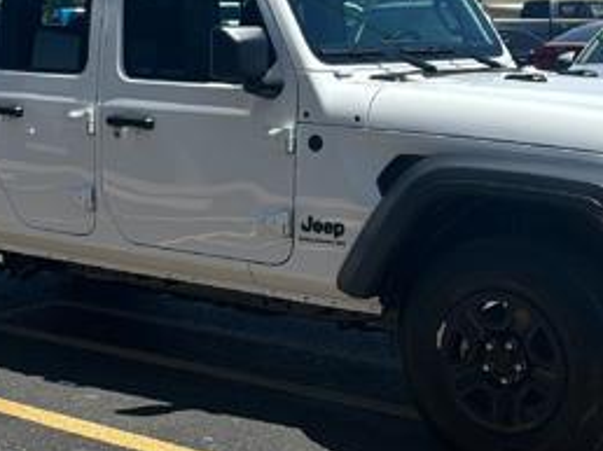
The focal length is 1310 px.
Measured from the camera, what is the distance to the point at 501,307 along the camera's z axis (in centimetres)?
465

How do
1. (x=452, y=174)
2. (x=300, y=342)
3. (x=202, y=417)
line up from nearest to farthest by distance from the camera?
(x=452, y=174), (x=202, y=417), (x=300, y=342)

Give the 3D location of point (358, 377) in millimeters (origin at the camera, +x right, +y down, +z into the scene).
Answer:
(272, 724, 6243)

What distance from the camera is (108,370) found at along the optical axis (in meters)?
6.34

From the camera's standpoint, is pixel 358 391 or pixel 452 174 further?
pixel 358 391

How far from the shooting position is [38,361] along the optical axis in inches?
257

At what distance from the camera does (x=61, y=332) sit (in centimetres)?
709

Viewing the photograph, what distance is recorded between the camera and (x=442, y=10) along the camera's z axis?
5954 mm

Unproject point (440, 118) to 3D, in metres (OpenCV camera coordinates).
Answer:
(0.51, -0.39, 4.79)

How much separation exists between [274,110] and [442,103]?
0.72 m

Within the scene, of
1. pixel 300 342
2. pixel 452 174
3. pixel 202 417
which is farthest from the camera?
pixel 300 342

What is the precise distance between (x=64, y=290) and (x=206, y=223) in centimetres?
290

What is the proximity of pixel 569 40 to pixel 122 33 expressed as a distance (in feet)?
52.0

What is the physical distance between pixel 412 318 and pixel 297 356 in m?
1.86

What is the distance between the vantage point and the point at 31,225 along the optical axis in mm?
6122

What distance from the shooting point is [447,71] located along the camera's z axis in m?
5.46

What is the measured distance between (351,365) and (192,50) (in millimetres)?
1847

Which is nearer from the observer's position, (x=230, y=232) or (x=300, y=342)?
(x=230, y=232)

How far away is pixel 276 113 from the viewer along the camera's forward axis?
518 cm

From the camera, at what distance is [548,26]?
33136 millimetres

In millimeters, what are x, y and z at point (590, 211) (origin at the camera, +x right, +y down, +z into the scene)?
(963, -47, 4397)

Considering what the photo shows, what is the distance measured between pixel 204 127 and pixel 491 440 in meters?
1.74

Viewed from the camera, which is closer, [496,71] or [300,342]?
[496,71]
